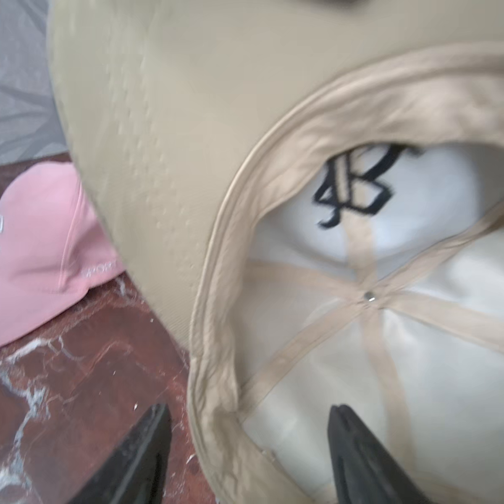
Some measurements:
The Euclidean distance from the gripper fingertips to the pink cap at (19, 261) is 34.2 centimetres.
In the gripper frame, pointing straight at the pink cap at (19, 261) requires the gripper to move down.
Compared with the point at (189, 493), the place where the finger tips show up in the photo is higher.
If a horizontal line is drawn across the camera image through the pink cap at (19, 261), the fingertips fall below it.
